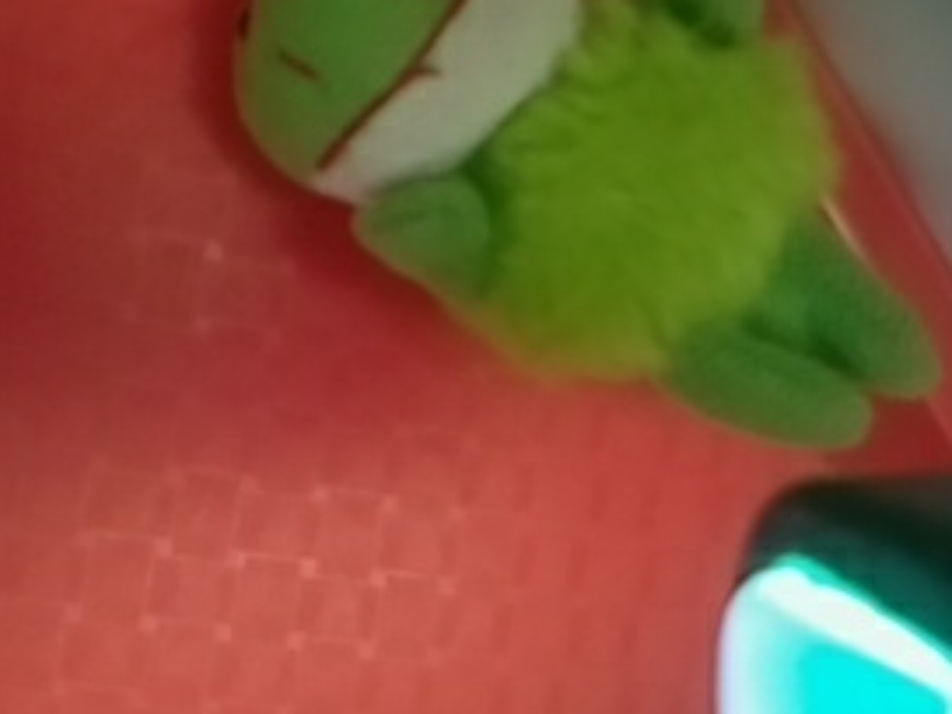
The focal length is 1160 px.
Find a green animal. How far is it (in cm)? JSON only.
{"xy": [593, 159], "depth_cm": 10.4}
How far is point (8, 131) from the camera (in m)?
0.12
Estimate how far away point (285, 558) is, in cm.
12.6
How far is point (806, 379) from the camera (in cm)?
11.1
